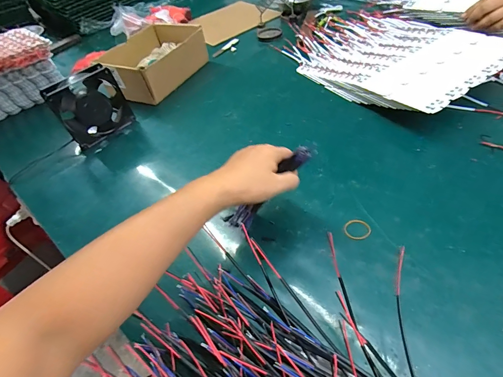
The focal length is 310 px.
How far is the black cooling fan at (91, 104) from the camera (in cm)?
59.8
